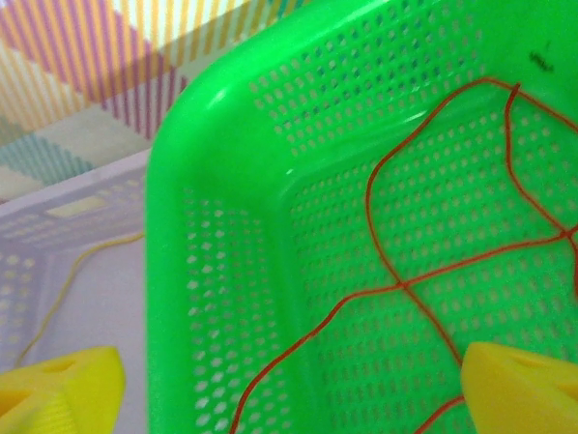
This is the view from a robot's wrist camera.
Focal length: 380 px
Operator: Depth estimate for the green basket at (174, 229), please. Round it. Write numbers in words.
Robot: Twenty-one centimetres.
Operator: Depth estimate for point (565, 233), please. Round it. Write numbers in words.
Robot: Twenty centimetres.
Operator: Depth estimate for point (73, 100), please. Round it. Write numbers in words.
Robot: Thirty-one centimetres.
